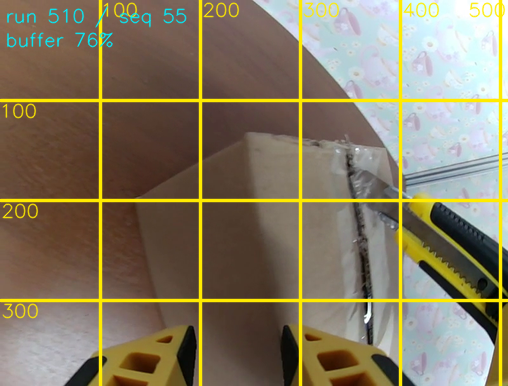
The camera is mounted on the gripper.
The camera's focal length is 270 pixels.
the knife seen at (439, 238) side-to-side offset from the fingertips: 3.2 in right.
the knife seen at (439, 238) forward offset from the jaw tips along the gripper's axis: 0.5 in.
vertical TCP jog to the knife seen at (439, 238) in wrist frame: 1.1 in up.
